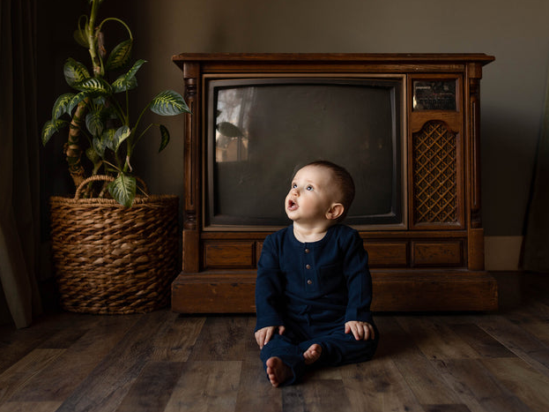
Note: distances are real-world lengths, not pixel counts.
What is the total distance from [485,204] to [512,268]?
351mm

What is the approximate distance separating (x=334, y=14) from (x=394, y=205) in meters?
1.09

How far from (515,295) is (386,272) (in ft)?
2.03

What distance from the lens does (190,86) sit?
1666 mm

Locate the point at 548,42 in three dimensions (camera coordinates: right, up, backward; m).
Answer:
(1.34, 0.79, -2.30)

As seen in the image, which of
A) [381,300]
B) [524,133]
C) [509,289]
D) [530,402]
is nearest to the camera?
[530,402]

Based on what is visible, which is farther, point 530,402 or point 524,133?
point 524,133

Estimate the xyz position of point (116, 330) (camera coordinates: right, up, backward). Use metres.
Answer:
(-0.50, -0.39, -1.52)

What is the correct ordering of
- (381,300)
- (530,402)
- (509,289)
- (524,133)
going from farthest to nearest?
(524,133) > (509,289) > (381,300) > (530,402)

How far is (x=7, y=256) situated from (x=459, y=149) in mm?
1550

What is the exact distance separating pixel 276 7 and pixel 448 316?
5.20 ft

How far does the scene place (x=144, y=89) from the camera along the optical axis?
7.56 ft

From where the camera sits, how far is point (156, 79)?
2.31 metres

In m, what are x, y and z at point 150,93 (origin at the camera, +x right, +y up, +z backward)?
(-0.59, 0.54, -2.31)

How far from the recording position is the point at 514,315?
5.35 feet

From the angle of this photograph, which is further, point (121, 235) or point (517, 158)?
point (517, 158)

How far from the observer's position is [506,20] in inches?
90.3

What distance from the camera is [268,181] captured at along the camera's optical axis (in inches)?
66.8

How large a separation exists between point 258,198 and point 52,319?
811mm

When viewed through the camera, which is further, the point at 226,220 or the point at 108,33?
the point at 108,33

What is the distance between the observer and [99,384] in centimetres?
110

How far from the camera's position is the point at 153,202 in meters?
1.73

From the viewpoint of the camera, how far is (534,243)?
7.58 feet
